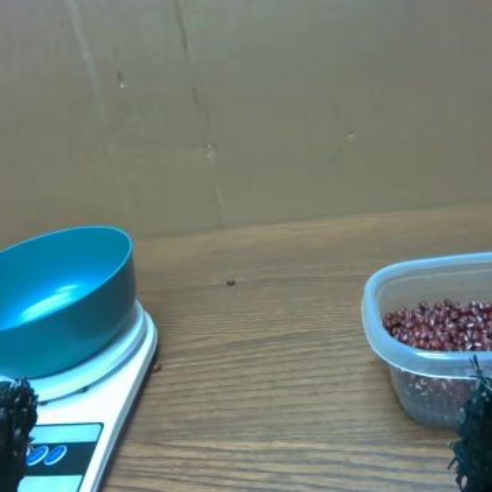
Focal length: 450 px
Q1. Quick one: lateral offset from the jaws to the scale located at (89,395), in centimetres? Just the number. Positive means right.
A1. -12.7

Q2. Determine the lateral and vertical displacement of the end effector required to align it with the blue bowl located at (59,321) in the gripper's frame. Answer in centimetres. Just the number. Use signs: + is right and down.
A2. -13.9, 11.0

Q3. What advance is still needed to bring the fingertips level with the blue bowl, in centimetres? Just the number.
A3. 19.1

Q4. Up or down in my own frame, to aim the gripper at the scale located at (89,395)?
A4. down

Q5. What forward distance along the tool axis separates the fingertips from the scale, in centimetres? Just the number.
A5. 19.0

